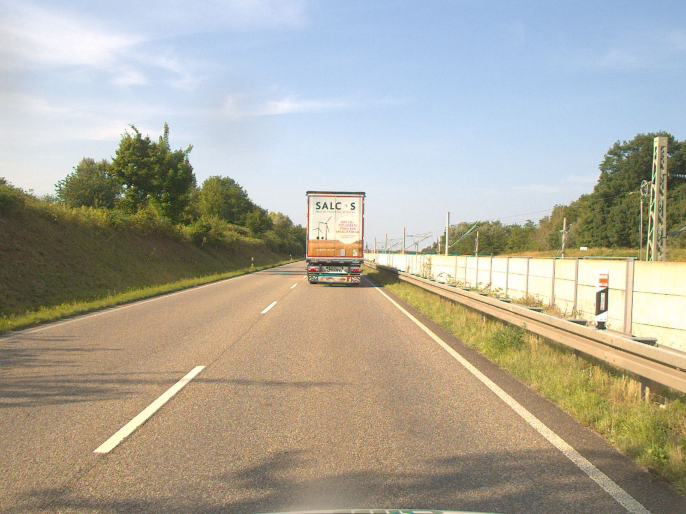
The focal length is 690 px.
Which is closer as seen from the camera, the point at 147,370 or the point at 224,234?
the point at 147,370

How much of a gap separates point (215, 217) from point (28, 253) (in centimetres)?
4210

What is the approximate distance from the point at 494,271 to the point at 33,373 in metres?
45.0

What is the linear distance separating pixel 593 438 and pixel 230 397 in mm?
3563

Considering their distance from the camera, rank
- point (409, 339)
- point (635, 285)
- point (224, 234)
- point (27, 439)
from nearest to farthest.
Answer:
point (27, 439)
point (409, 339)
point (635, 285)
point (224, 234)

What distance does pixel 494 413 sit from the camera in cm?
666

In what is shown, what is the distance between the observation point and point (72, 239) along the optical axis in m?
29.3

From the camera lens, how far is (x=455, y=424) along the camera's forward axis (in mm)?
6117

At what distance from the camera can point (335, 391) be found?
24.8 ft

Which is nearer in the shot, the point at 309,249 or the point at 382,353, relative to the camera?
the point at 382,353

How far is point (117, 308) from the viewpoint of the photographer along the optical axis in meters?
17.5

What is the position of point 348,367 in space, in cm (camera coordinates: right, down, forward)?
(7, 139, 914)

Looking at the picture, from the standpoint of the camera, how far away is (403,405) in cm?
694

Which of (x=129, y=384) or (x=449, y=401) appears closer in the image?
(x=449, y=401)

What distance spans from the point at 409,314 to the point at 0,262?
40.5ft

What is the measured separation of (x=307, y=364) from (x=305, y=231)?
66.5 feet

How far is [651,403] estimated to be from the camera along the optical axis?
260 inches

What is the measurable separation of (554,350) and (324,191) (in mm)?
20073

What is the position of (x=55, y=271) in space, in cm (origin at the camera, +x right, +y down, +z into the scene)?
(-966, 46, 2342)

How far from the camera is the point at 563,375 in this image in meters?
8.20

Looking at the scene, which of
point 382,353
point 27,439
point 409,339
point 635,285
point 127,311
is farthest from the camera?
point 635,285

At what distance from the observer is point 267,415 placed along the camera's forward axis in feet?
21.3

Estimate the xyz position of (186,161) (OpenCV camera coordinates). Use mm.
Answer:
(-11225, -6521, 49842)
